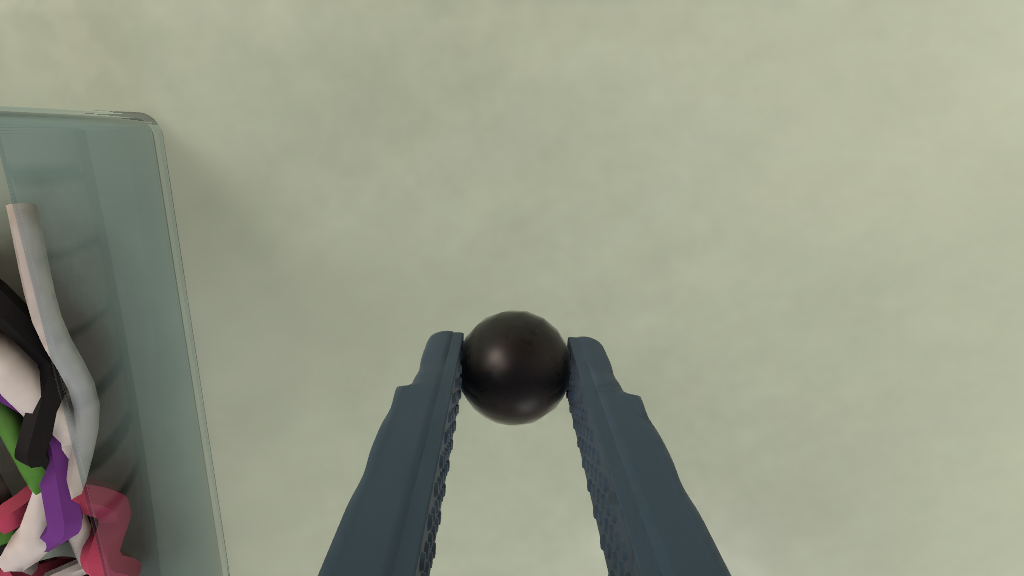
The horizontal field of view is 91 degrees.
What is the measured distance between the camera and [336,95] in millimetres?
270

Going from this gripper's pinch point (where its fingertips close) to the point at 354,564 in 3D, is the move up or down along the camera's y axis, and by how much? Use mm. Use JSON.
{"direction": "down", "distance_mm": 18}

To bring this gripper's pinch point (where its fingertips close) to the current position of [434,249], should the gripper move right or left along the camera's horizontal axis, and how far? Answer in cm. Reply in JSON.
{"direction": "left", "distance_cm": 4.7}

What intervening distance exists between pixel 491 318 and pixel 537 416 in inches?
1.27

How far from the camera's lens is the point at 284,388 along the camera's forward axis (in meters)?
0.323

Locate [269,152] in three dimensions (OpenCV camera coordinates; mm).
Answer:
(-134, -75, 279)

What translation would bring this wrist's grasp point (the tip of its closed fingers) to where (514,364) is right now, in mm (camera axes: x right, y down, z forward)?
(0, -1, -25)

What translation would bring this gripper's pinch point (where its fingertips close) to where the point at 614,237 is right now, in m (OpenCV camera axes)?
(0.059, -0.053, 0.129)

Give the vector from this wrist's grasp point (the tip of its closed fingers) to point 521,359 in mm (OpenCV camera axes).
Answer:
(2, -3, -25)

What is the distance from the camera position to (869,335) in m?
0.316

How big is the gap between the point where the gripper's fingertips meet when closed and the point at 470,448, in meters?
0.193

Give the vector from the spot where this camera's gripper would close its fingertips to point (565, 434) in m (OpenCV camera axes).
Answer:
(0.035, 0.075, 0.169)

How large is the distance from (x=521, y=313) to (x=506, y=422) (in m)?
0.033

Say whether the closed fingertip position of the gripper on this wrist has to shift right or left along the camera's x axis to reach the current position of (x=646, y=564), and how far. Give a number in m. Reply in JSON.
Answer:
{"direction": "right", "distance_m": 0.020}

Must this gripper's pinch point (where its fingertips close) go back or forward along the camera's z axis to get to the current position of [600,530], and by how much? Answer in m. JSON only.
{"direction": "back", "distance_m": 0.062}

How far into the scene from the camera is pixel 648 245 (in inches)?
11.70

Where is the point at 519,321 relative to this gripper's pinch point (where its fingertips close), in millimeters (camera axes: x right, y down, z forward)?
(1, -13, -17)

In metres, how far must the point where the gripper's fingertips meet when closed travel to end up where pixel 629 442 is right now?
0.065

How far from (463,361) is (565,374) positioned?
0.031 m

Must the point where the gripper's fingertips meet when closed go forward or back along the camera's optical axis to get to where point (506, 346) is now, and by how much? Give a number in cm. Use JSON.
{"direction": "back", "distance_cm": 2.3}
